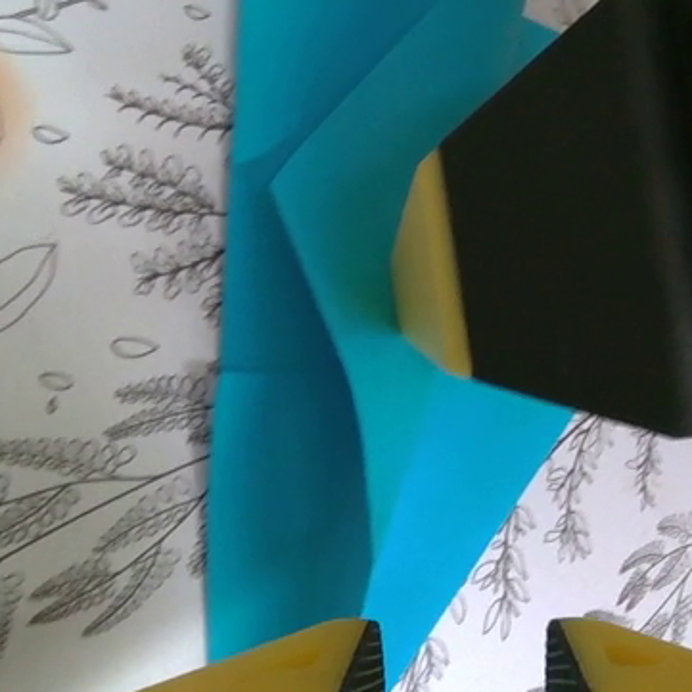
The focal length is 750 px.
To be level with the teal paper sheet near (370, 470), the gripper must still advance 0.057m.
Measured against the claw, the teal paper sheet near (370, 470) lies left.
